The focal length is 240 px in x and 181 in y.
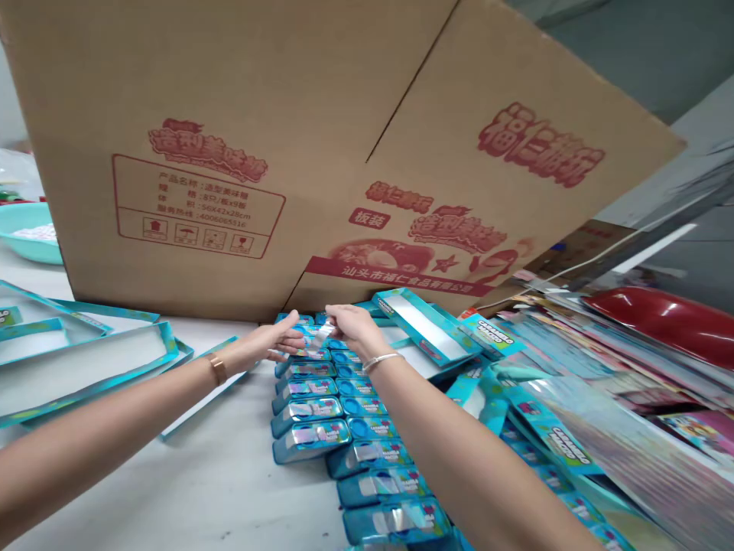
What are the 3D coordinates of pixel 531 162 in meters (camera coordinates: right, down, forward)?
(0.254, -0.244, 0.486)

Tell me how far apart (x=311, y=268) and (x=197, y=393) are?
33.1cm

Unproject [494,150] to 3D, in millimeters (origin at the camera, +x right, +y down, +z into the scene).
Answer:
(186, -255, 442)

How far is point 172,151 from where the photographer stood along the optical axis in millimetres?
250

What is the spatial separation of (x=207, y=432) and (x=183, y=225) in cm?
41.7

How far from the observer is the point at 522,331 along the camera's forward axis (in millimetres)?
889

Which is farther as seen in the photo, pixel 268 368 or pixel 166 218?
pixel 268 368

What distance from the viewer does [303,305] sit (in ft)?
1.789

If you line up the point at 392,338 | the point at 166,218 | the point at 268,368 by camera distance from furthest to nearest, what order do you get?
the point at 392,338 > the point at 268,368 > the point at 166,218

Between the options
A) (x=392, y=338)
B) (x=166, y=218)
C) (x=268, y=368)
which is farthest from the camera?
(x=392, y=338)

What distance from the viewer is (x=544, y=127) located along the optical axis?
0.444 meters

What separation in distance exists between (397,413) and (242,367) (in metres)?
0.191

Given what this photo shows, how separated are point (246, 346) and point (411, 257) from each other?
16.47 inches

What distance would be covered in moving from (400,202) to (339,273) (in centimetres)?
20.8

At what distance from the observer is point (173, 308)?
403mm

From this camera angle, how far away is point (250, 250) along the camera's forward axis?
0.396m

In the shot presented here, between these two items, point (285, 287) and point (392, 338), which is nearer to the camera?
point (285, 287)

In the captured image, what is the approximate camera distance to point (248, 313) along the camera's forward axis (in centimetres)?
51.1

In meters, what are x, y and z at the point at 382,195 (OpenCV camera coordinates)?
(0.023, -0.175, 0.421)

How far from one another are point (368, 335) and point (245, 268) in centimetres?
27.6

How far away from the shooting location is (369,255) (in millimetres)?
516

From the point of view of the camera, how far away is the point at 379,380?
1.004 ft
